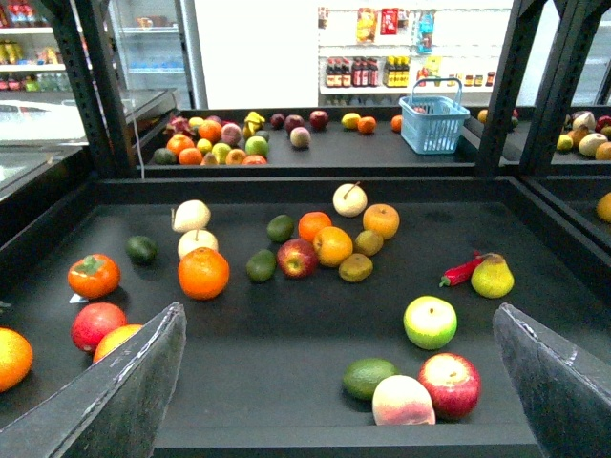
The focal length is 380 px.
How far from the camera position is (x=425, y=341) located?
0.60 meters

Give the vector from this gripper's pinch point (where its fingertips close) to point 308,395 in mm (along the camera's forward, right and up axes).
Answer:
(450, -3, -213)

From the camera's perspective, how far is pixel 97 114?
3.215 ft

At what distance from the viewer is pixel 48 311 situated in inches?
27.30

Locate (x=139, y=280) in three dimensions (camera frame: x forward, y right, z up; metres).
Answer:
(0.775, -0.339, -0.095)

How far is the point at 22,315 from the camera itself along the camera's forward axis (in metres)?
0.68

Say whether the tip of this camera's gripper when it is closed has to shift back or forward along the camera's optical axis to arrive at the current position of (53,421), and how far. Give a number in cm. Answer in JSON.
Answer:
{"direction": "back", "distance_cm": 3.9}

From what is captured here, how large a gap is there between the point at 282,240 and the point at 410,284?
1.014ft

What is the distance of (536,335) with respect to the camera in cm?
8.4

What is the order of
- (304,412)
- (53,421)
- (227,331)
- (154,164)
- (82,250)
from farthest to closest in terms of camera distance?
(154,164), (82,250), (227,331), (304,412), (53,421)

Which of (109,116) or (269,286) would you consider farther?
(109,116)

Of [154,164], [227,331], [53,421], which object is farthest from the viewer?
[154,164]

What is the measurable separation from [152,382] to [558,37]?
1.19m

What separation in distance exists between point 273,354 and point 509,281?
45.3 centimetres

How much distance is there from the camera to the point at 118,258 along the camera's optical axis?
2.763 feet

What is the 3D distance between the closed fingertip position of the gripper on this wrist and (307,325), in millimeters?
585

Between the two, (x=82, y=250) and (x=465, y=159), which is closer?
(x=82, y=250)

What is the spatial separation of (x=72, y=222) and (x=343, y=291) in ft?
2.28

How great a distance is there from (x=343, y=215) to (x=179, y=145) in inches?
27.72

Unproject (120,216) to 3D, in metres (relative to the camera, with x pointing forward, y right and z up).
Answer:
(1.009, -0.493, 0.047)

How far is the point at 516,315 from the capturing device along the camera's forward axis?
0.09 meters

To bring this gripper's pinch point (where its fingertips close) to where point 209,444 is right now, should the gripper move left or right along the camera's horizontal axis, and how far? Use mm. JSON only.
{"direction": "left", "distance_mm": 116}

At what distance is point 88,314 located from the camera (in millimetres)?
594

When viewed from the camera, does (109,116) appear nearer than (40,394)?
No

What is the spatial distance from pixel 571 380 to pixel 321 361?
55.6 centimetres

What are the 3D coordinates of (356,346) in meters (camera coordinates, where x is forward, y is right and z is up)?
(0.627, 0.084, -0.187)

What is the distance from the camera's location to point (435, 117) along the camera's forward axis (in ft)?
4.53
